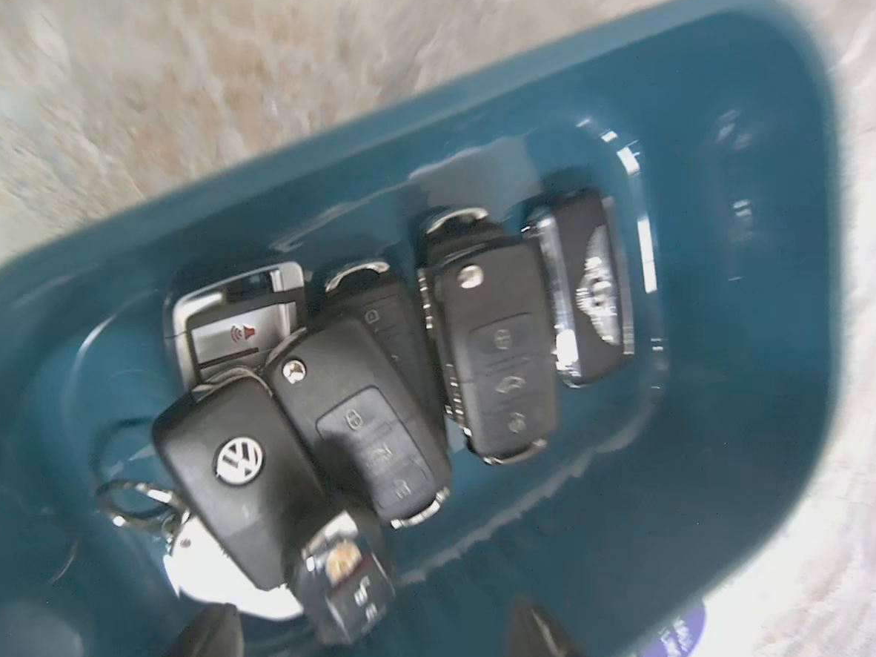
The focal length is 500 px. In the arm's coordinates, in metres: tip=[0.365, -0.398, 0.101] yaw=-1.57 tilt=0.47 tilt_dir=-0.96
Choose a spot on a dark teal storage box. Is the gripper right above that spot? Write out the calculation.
Dark teal storage box: pixel (675, 108)
Spot straight below the gripper: (319, 513)
Error right in the image ≈ 0.126 m
Error up in the image ≈ 0.105 m
Image right, in the arm's axes = (cos(yaw), sin(yaw)) = (cos(-1.57), sin(-1.57)) = (0.001, -1.000)
Image up, in the arm's axes = (-sin(yaw), cos(yaw)) = (1.000, 0.001)
Move = error right × image right + error up × image up = 0.126 × (0.001, -1.000) + 0.105 × (1.000, 0.001) = (0.105, -0.126) m
New position = tip + move = (0.365, -0.398) + (0.105, -0.126) = (0.470, -0.524) m
Distance to move = √(0.105² + (-0.126)²) = 0.164 m
Lined up (within 0.02 m)? 0.164 ≥ 0.02, so no
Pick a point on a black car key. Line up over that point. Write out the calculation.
Black car key: pixel (364, 426)
Spot straight below the gripper: (319, 513)
Error right in the image ≈ 0.014 m
Error up in the image ≈ 0.020 m
Image right, in the arm's axes = (cos(yaw), sin(yaw)) = (cos(-1.57), sin(-1.57)) = (0.001, -1.000)
Image up, in the arm's axes = (-sin(yaw), cos(yaw)) = (1.000, 0.001)
Move = error right × image right + error up × image up = 0.014 × (0.001, -1.000) + 0.020 × (1.000, 0.001) = (0.020, -0.014) m
New position = tip + move = (0.365, -0.398) + (0.020, -0.014) = (0.385, -0.412) m
Distance to move = √(0.020² + (-0.014)²) = 0.024 m
Lined up before moving (within 0.02 m)? 0.024 ≥ 0.02, so no
